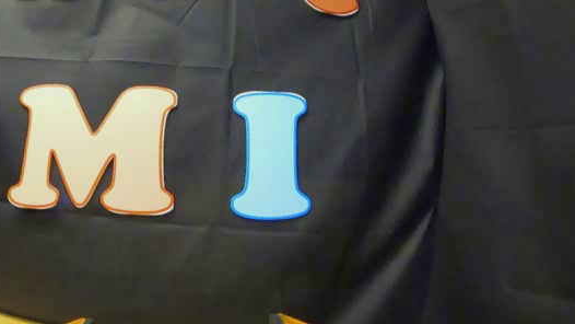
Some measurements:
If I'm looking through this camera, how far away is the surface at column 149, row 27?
It's roughly 73.7 cm from the lens.
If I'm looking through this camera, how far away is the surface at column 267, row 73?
It's roughly 79.8 cm from the lens.
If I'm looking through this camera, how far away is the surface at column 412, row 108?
It's roughly 90.0 cm from the lens.
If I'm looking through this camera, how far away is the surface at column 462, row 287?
It's roughly 77.4 cm from the lens.
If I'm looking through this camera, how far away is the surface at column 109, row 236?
It's roughly 63.8 cm from the lens.
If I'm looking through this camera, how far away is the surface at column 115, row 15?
It's roughly 72.1 cm from the lens.
